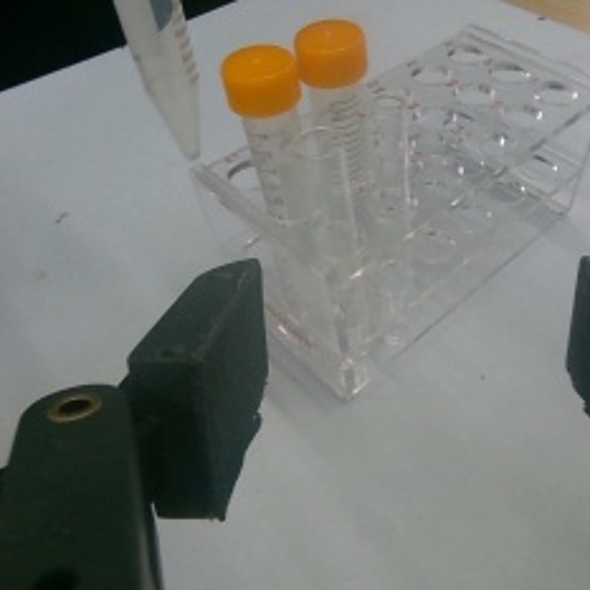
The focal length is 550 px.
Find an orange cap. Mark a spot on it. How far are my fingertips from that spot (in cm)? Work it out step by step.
Where the fingertips would meet: at (422, 335), depth ≈ 11.2 cm
Orange cap: at (330, 41), depth ≈ 15.5 cm
Forward = object depth - fingertip depth = 15.5 - 11.2 = 4.3 cm
Right of the fingertips ≈ -2.3 cm
Down from the fingertips ≈ -8.0 cm
Total distance = √(forward² + right² + down²) = √(4.3² + (-2.3)² + (-8.0)²) = 9.4 cm
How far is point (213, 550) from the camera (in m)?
0.186
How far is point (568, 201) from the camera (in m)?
0.283
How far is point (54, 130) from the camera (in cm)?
34.1
